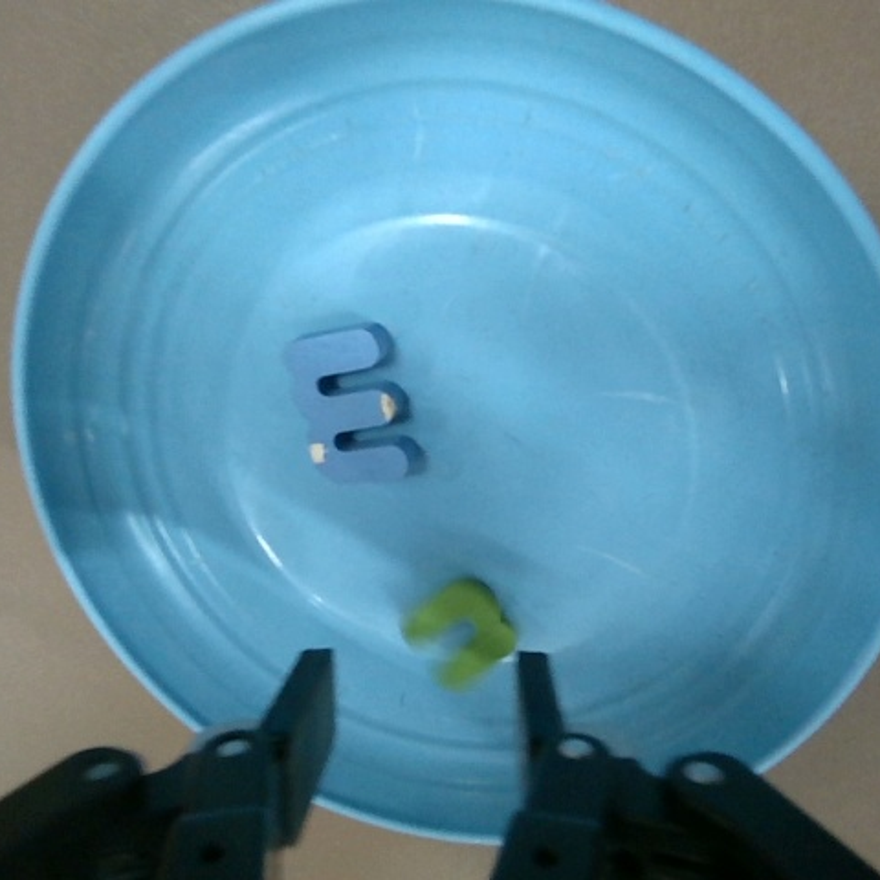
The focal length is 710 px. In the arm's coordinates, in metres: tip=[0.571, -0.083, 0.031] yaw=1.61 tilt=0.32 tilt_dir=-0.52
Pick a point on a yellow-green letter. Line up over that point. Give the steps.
Yellow-green letter: at (486, 638)
Where the gripper would land: (445, 641)
Gap right in the image: about 0.012 m
Gap up in the image: about 0.005 m
Image right, in the arm's axes = (cos(yaw), sin(yaw)) = (cos(1.61), sin(1.61)) = (-0.039, 0.999)
Image up, in the arm's axes = (-sin(yaw), cos(yaw)) = (-0.999, -0.039)
Move = gap right * image right + gap up * image up = 0.012 * (-0.039, 0.999) + 0.005 * (-0.999, -0.039) = (-0.005, 0.012) m
New position = tip + move = (0.571, -0.083) + (-0.005, 0.012) = (0.566, -0.071) m
Distance to move = sqrt((-0.005)^2 + 0.012^2) = 0.013 m
Lined up already (within 0.02 m)? 0.013 < 0.02, so yes
